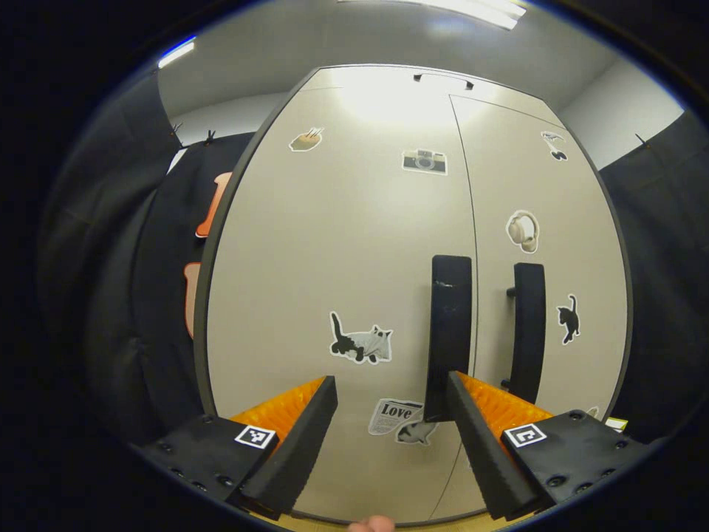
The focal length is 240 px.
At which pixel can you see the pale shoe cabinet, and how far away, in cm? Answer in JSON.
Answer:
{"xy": [377, 244], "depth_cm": 20.6}

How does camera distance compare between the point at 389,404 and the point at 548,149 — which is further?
the point at 548,149

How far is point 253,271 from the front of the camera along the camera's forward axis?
21.1 centimetres

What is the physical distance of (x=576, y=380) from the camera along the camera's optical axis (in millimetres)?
144

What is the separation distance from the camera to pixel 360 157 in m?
0.237

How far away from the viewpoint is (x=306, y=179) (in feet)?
0.762

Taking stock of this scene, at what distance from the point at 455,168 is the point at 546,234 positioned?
132mm

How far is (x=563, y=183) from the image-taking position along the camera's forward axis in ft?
0.666

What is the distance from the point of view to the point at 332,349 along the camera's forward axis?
0.613 feet

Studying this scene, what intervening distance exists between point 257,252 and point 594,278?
14.89 inches

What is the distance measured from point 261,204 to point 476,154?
0.253 meters

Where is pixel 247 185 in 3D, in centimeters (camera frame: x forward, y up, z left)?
(23.9, 10.4, 12.7)

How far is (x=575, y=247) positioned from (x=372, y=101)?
1.141 feet

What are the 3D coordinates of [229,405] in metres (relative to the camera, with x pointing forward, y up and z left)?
(0.180, -0.159, 0.138)

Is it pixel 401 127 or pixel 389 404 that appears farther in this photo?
pixel 401 127

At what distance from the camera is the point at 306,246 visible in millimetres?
212

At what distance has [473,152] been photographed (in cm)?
22.6

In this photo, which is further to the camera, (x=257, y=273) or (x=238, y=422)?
(x=257, y=273)
